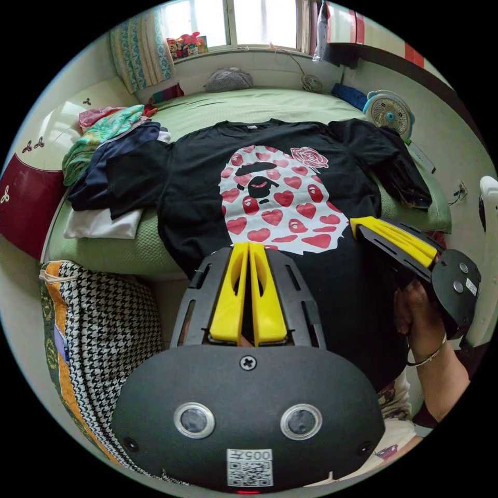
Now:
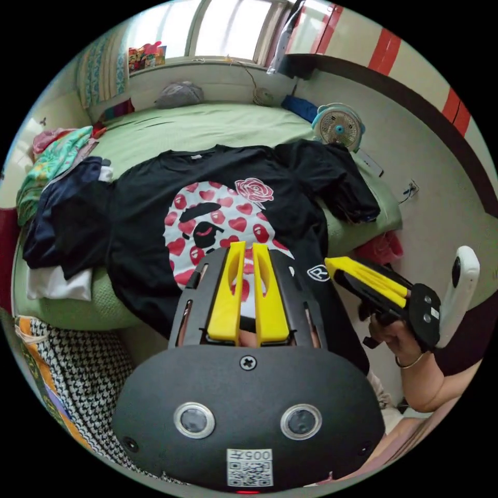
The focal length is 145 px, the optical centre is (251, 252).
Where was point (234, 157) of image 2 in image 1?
[289, 129]
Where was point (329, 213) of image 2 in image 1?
[383, 189]
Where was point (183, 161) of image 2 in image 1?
[240, 130]
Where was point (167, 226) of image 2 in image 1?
[223, 178]
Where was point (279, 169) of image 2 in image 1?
[333, 143]
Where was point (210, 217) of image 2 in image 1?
[266, 173]
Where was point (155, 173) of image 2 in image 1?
[212, 137]
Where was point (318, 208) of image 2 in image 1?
[372, 182]
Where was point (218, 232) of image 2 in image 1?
[272, 186]
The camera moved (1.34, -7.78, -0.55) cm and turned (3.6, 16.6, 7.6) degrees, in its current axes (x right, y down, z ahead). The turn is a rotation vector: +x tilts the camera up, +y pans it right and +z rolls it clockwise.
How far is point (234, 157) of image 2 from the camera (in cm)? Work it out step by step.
Match in image 1: (289, 129)
Lens distortion: too large to triangulate
Depth ≈ 41.1 cm
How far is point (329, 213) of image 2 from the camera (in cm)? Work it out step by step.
Match in image 1: (383, 189)
Lens distortion: too large to triangulate
Depth ≈ 38.7 cm
